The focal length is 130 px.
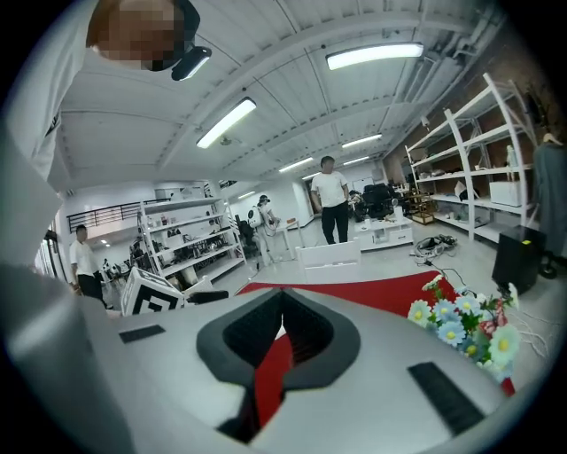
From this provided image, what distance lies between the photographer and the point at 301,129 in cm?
260.1

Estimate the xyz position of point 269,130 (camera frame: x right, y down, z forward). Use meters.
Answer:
(-0.336, -2.030, 2.557)

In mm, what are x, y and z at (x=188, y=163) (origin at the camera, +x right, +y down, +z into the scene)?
(-2377, -1478, 2687)

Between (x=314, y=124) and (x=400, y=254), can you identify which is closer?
(x=400, y=254)

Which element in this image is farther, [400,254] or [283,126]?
[283,126]

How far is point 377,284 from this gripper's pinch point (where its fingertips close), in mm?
434

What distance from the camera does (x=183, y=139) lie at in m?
1.635

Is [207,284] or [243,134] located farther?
[243,134]

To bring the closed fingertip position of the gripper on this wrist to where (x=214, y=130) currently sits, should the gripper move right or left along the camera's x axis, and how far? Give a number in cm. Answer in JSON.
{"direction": "left", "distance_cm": 100.5}

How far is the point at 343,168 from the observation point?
15.595 ft

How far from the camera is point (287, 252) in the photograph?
3505 mm

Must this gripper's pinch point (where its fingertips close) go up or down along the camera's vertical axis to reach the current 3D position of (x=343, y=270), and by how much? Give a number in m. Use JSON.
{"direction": "down", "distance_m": 0.210}

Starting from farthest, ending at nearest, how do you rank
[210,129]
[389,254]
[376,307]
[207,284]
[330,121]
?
[330,121]
[389,254]
[210,129]
[207,284]
[376,307]

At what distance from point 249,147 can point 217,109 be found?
5.092 ft

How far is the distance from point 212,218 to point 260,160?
7.704 ft

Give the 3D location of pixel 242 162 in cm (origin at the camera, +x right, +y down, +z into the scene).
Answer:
(-119.6, -170.7, 344.0)

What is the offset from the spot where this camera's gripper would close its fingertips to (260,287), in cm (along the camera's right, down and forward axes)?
(-10.9, 24.3, 47.1)

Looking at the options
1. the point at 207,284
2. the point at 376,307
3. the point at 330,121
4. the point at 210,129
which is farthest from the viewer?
the point at 330,121

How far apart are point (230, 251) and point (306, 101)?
12.891ft

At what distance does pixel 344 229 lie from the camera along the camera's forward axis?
86.29 inches

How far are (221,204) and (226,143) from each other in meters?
1.870

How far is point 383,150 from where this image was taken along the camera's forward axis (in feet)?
13.301

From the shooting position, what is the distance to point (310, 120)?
8.036 feet

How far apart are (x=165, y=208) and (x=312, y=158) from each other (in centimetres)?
403.8

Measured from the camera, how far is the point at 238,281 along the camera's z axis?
96.27 inches

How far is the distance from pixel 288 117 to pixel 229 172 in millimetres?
2559

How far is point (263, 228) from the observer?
2901 millimetres
